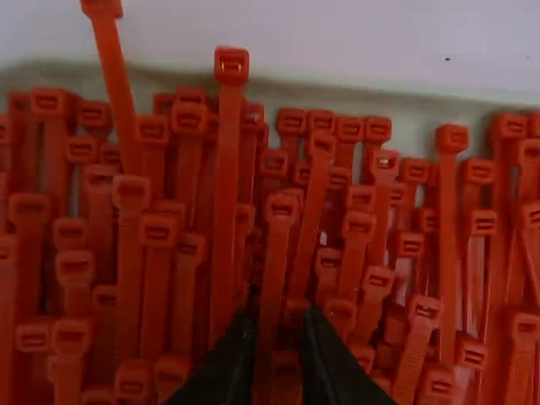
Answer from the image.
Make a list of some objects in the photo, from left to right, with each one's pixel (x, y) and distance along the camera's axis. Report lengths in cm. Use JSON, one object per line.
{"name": "red cable tie", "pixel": [29, 214], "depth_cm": 9.0}
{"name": "red cable tie", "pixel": [56, 107], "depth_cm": 9.3}
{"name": "red cable tie", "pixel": [75, 270], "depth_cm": 8.9}
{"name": "red cable tie", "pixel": [82, 151], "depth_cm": 9.8}
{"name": "red cable tie", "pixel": [98, 183], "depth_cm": 9.4}
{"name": "red cable tie", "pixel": [102, 15], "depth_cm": 8.9}
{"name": "red cable tie", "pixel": [131, 194], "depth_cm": 8.4}
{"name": "red cable tie", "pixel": [133, 380], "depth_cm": 8.6}
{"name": "red cable tie", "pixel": [158, 233], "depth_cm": 8.4}
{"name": "red cable tie", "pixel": [191, 251], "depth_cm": 9.1}
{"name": "red cable tie", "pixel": [231, 65], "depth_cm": 9.1}
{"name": "red cable tie", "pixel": [321, 144], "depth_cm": 10.5}
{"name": "red cable tie", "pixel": [327, 265], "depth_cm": 9.9}
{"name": "red cable tie", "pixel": [349, 130], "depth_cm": 10.8}
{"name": "red cable tie", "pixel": [378, 281], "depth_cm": 9.9}
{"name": "red cable tie", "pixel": [382, 164], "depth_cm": 10.5}
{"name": "red cable tie", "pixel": [413, 172], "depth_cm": 11.0}
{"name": "red cable tie", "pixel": [424, 313], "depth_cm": 9.6}
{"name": "red cable tie", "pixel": [451, 139], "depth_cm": 10.7}

